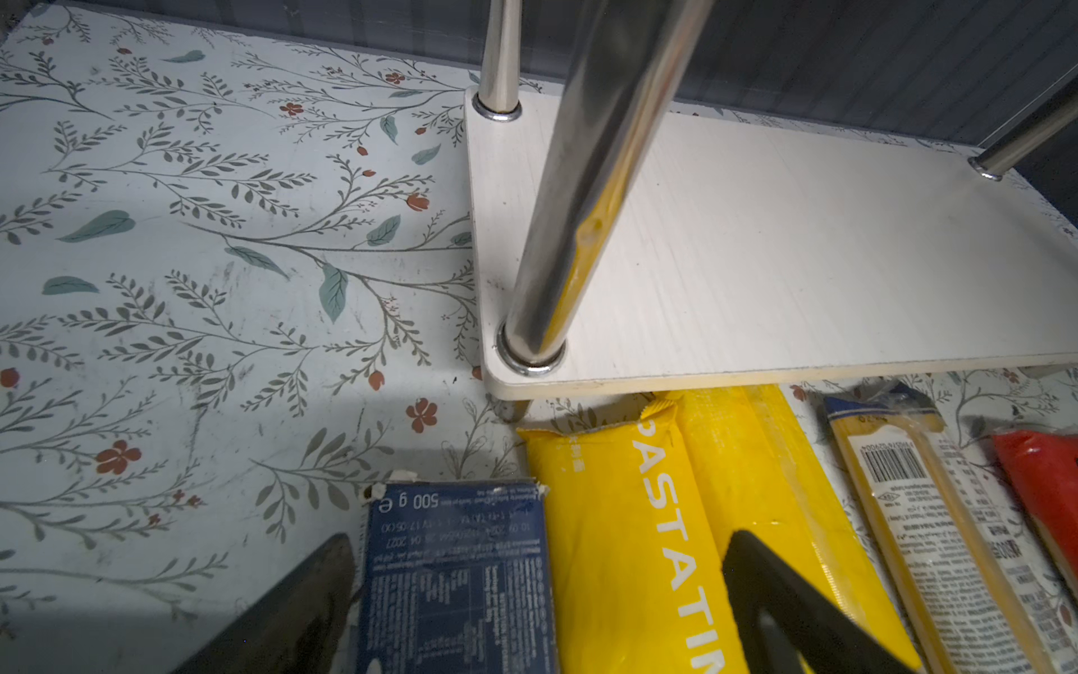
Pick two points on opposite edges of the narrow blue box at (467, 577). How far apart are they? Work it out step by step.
True span: about 6.9 cm
Edge pixels: (364, 577), (549, 577)
Apparent span = 549 - 364 = 185 px
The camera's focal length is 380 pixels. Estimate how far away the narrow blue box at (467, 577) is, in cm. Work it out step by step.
Distance = focal length * true span / apparent span = 380 * 6.9 / 185 = 14.2 cm
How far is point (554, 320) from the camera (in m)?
0.131
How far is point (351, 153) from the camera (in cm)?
28.0
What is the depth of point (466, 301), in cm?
24.1
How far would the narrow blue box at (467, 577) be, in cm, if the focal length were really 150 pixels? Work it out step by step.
Distance = focal length * true span / apparent span = 150 * 6.9 / 185 = 5.6 cm
